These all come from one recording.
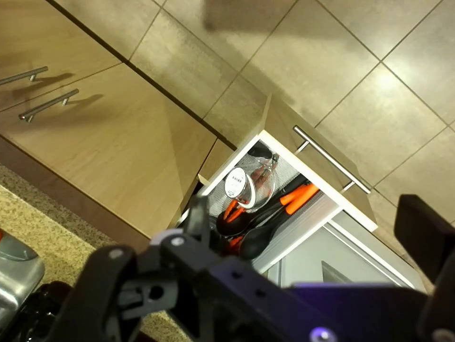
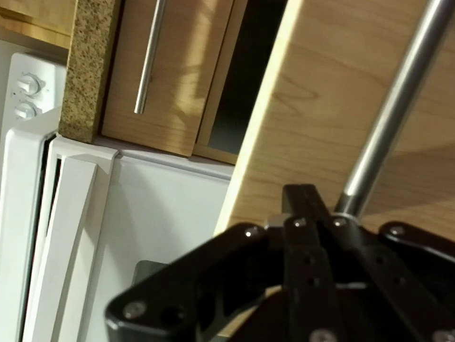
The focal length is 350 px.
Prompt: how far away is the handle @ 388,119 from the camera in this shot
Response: 141 millimeters.

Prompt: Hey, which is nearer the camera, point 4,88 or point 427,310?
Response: Point 427,310.

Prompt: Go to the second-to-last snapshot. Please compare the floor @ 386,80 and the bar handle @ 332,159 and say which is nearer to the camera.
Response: The bar handle.

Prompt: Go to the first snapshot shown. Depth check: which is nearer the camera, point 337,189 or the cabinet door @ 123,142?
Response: Point 337,189.

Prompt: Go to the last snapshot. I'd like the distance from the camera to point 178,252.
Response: 478 millimeters.

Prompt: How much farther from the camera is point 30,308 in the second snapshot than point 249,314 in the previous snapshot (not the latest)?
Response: 402 millimeters.

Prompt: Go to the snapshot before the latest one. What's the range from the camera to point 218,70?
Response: 1365 millimeters.

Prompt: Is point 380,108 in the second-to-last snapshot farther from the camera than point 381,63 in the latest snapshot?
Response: Yes.

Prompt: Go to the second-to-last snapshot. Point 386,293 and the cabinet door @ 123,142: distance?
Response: 910 millimeters.

